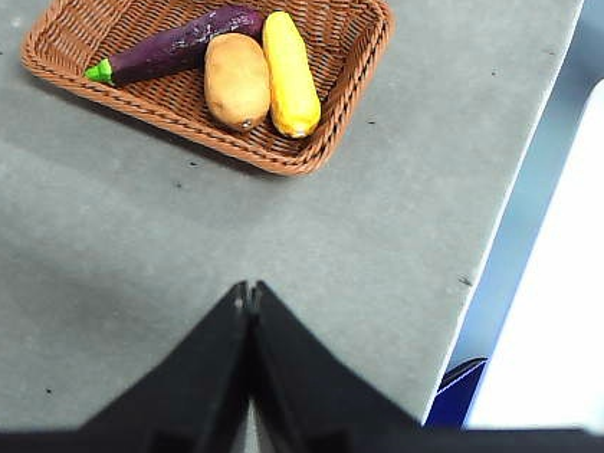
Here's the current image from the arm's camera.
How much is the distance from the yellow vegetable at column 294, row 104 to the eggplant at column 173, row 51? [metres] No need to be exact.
About 0.12 m
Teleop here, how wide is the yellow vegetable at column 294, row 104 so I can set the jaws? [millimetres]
About 34 mm
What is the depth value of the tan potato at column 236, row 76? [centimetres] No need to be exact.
About 54 cm
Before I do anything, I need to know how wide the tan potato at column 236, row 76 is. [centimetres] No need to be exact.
About 5 cm
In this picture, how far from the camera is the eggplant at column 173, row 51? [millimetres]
About 585 mm
